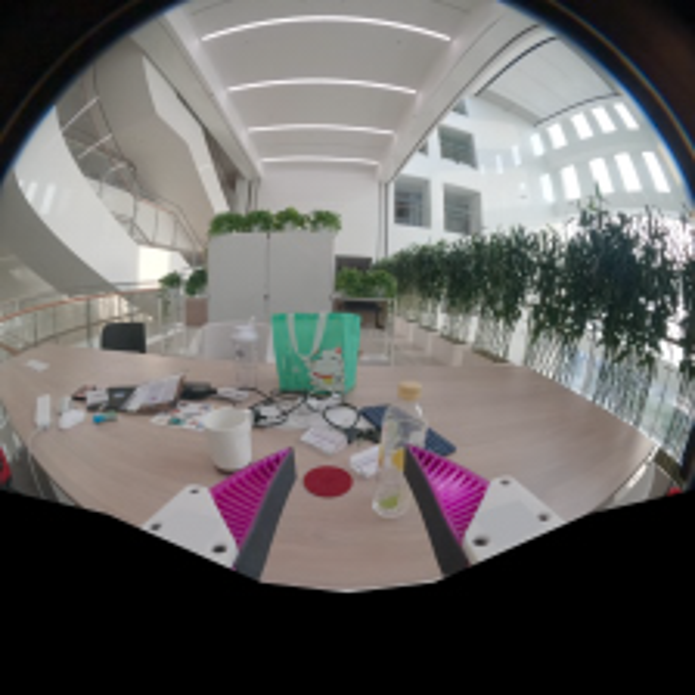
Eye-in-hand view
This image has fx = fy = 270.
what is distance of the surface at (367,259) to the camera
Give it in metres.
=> 7.784 m
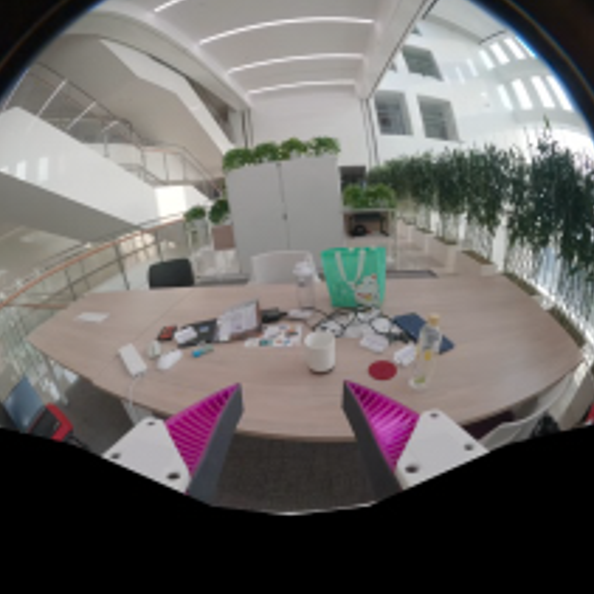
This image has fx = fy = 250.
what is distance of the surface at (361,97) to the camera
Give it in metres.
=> 5.933 m
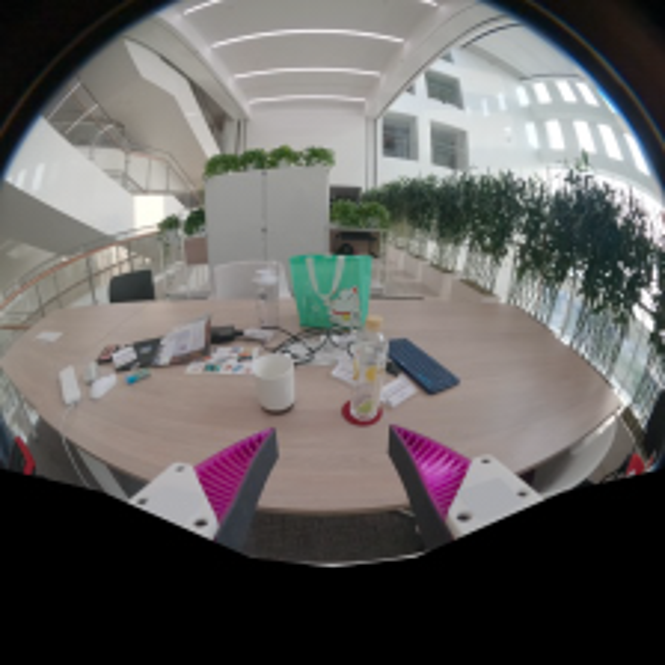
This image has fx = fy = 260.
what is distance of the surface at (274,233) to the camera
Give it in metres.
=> 2.923 m
